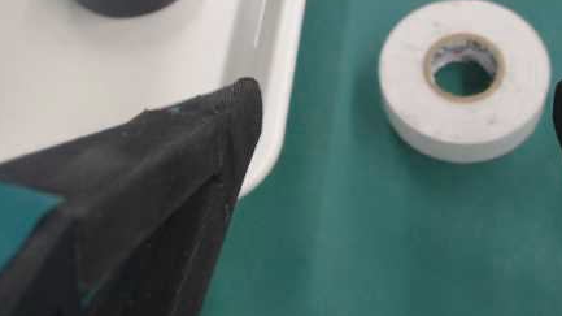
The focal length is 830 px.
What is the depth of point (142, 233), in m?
0.108
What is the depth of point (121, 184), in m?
0.103
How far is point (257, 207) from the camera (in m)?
0.358
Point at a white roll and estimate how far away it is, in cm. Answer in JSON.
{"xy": [454, 129], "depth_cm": 35.5}
